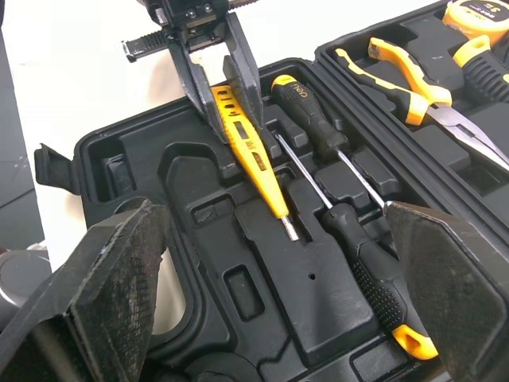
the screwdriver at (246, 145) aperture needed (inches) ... 0.6
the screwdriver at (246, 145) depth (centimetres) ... 19.7
